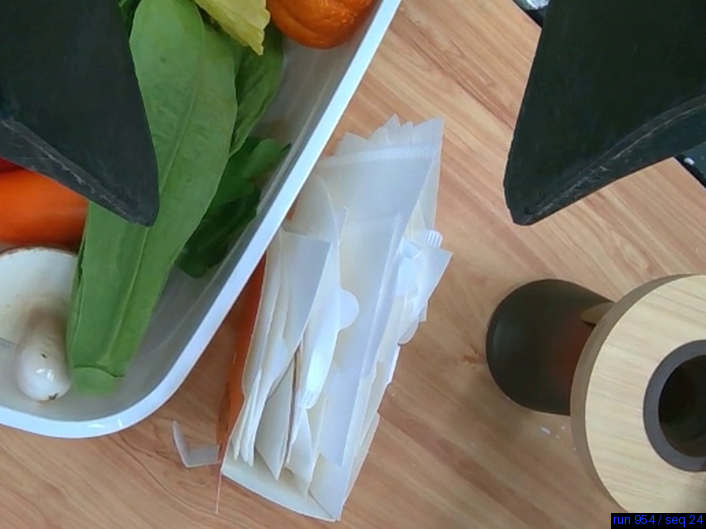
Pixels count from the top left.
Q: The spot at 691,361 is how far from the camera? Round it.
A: 28 centimeters
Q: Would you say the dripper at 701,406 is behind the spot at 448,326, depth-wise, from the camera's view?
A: no
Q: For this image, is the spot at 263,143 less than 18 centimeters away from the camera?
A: no
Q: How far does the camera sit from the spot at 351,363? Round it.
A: 27 centimeters
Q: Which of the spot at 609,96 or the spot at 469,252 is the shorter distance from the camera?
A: the spot at 609,96
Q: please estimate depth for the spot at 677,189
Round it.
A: 43 centimeters
